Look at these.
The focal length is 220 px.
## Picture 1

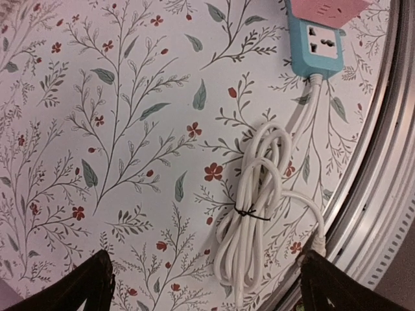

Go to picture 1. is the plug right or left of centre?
right
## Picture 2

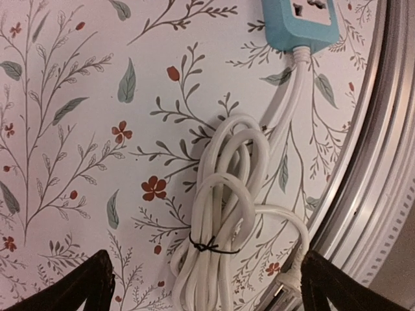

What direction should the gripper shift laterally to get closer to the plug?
right
